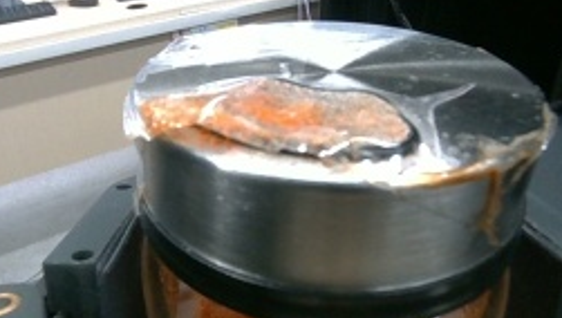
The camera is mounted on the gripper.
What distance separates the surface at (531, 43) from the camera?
About 3.6 feet from the camera.

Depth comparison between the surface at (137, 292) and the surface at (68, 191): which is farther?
Farther: the surface at (68, 191)

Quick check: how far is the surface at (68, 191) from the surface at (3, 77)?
approx 2.3 feet

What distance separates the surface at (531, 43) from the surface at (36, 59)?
I get 4.2 feet.

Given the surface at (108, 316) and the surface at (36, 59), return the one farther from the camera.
My answer is the surface at (36, 59).

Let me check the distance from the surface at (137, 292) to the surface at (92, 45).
I'd say 4.8 feet.

